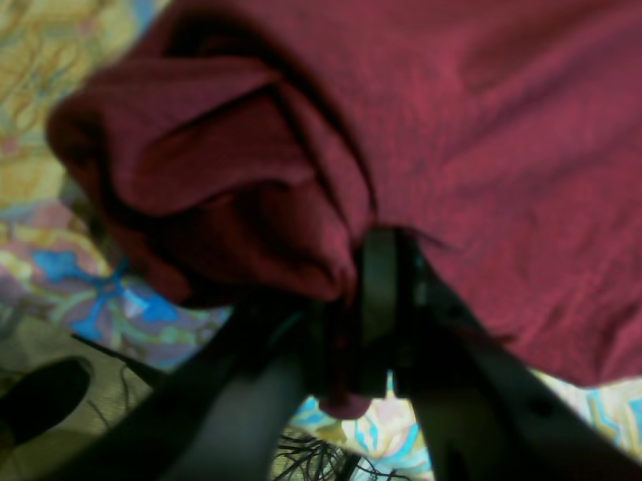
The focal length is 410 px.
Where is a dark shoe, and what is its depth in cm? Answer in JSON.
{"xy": [41, 401], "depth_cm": 78.8}
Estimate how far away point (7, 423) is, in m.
0.76
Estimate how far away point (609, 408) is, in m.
0.25
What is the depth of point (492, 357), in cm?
7.4
